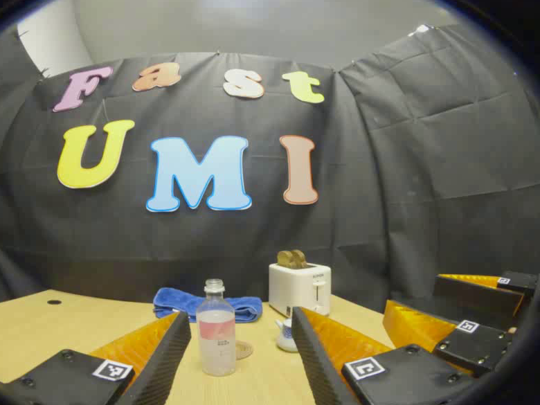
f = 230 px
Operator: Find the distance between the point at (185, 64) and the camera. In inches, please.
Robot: Approx. 33.3 in
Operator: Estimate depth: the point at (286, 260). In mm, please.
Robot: Approx. 634 mm
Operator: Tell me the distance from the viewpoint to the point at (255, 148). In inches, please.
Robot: Approx. 31.8 in
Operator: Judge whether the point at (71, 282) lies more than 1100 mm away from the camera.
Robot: No
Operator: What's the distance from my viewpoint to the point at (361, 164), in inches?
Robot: Approx. 35.1 in
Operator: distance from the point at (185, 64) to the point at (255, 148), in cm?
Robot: Approx. 66.0 cm
